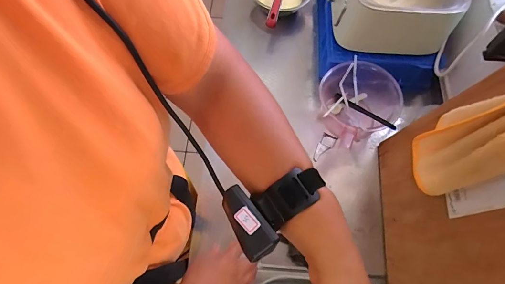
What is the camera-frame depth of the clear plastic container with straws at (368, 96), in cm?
65.6
